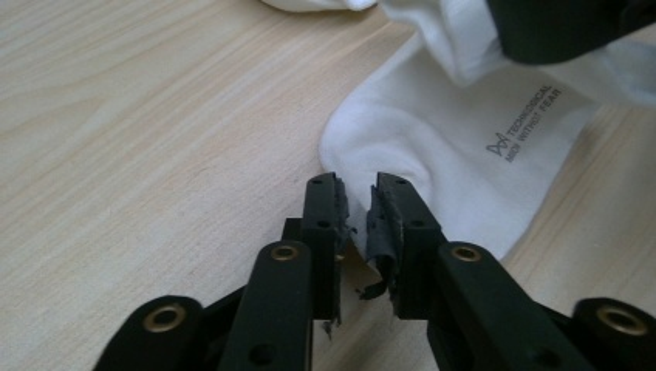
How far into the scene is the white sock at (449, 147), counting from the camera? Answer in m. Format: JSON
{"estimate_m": 0.112}
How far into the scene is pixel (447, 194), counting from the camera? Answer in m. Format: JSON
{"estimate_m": 0.104}
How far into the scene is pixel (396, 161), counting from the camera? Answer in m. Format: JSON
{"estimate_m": 0.106}
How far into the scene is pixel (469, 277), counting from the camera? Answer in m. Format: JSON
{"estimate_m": 0.060}
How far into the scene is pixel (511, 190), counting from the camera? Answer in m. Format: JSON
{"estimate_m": 0.114}
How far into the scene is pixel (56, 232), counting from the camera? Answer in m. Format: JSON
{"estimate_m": 0.113}
